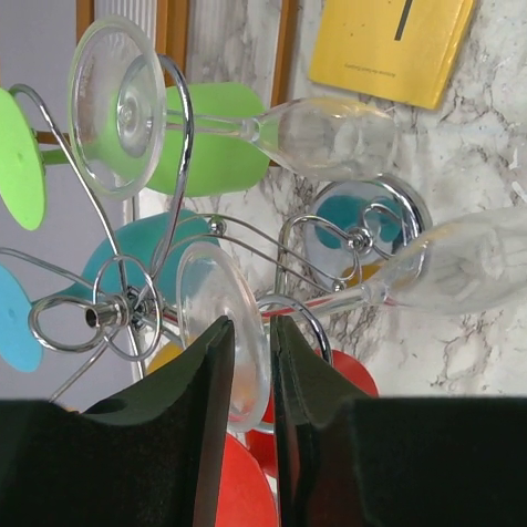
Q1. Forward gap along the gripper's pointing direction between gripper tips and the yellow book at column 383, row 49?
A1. 14.0 inches ahead.

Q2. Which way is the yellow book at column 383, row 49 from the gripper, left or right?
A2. Pretty sure it's right.

